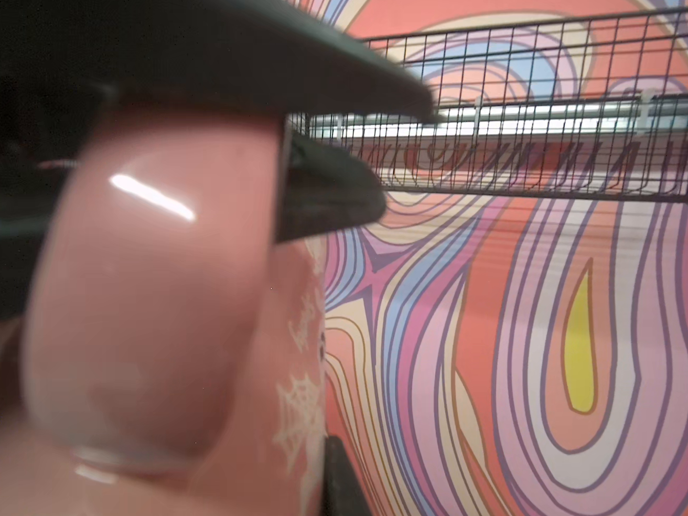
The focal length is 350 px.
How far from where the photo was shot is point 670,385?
15.21 inches

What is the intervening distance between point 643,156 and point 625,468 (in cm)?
29.1

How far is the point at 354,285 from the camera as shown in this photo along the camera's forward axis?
0.474 metres

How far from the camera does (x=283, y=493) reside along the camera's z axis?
63 mm

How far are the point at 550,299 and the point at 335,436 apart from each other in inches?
15.43

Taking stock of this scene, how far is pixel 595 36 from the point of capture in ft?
1.313

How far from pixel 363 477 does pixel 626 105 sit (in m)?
0.472

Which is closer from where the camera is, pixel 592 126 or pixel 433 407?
pixel 592 126

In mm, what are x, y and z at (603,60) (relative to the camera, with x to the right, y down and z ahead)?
(263, -191, 398)

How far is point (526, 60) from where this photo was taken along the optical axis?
1.368 ft

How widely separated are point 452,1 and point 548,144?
197mm

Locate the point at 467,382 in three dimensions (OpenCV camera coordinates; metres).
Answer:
(0.141, 0.137, 0.437)

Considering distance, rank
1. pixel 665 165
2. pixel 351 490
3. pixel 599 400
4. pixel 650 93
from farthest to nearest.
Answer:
pixel 599 400 > pixel 665 165 > pixel 650 93 > pixel 351 490

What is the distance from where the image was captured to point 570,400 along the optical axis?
409 millimetres

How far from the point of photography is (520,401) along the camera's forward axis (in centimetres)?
42.2

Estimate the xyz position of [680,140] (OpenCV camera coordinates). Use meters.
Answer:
(0.294, -0.098, 0.354)

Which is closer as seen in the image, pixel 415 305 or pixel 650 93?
pixel 650 93

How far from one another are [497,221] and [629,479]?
0.891ft

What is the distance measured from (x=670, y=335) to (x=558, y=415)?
0.412 ft

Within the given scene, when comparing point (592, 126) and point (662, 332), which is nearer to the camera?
point (592, 126)

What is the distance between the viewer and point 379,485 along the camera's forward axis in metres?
0.462

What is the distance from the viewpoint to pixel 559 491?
410mm

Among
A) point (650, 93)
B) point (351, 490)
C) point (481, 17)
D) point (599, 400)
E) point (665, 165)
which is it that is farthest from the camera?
point (481, 17)
